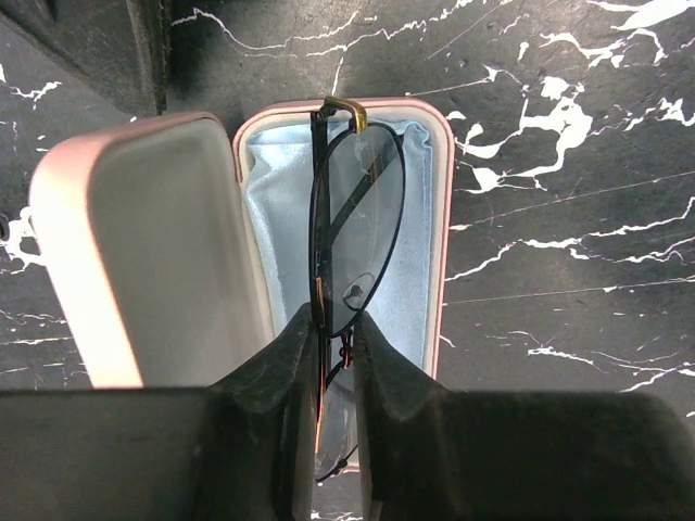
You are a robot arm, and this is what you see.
fingertip plane to the light blue cloth at <278, 187>: 1.5 in
the case at <150, 244> sideways correction: 1.7 in left
the light blue cloth at <278, 187> L/R: left
